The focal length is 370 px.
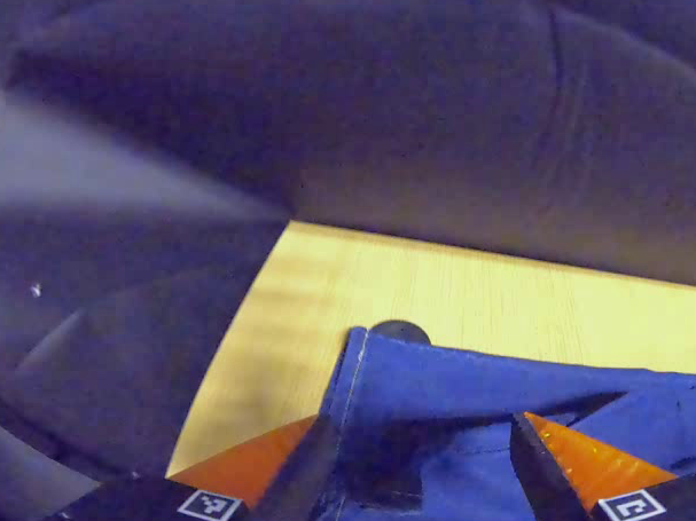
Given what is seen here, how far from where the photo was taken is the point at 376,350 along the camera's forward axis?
0.933 ft

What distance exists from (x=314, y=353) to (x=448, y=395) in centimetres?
12.0

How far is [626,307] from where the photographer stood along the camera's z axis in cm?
31.4

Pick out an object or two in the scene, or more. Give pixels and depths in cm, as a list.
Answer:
- cuffs (350, 401): 25.2 cm

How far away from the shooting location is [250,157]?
11.50 inches

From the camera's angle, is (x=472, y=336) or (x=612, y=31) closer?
(x=612, y=31)

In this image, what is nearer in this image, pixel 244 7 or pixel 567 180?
pixel 244 7

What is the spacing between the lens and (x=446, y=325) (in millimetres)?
320

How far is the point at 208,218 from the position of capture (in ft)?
1.198

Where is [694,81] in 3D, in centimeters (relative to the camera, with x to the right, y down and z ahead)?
(20.0, -12.9, 12.0)

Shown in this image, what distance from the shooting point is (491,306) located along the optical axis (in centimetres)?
33.2

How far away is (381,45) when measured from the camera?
0.177 meters

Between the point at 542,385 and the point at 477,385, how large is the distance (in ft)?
0.178

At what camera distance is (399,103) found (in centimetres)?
21.4

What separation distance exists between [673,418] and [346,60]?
429 millimetres

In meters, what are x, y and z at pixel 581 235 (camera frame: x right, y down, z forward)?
(0.213, -0.027, 0.286)

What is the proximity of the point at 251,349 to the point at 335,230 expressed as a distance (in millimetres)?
178

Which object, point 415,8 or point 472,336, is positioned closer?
point 415,8
